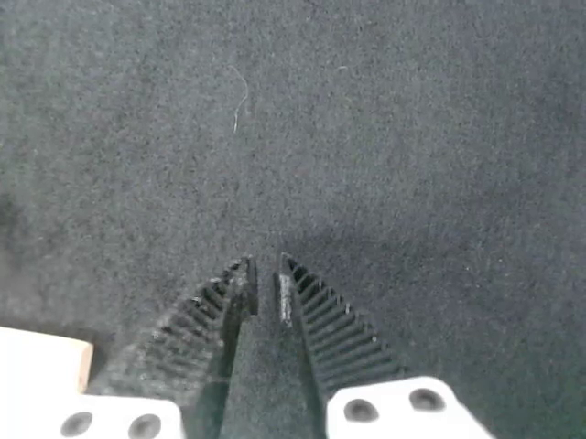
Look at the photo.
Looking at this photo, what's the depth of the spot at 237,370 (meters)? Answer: 0.14 m
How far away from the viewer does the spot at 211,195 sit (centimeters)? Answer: 14 cm
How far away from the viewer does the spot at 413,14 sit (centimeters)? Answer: 15 cm
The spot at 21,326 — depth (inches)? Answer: 5 in
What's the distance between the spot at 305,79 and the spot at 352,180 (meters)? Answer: 0.04 m
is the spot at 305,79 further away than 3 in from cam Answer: Yes
